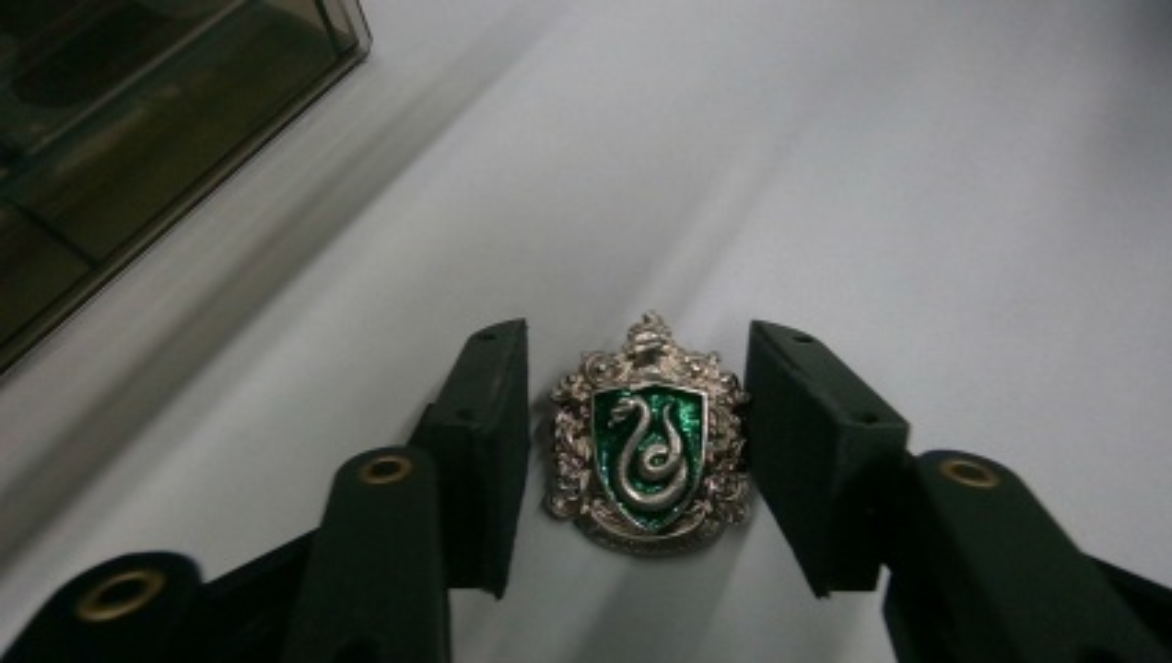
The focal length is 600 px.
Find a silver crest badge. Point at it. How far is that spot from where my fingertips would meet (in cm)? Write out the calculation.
Where the fingertips would meet: at (637, 371), depth ~ 11.4 cm
Silver crest badge: at (648, 487), depth ~ 10.1 cm
Forward = object depth - fingertip depth = 10.1 - 11.4 = -1.3 cm
Right of the fingertips ~ 0.1 cm
Down from the fingertips ~ 1.9 cm
Distance = sqrt(forward**2 + right**2 + down**2) = sqrt((-1.3)**2 + 0.1**2 + 1.9**2) = 2.3 cm
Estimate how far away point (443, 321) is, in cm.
12.3
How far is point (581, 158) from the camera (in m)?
0.142
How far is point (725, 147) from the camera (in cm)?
14.4
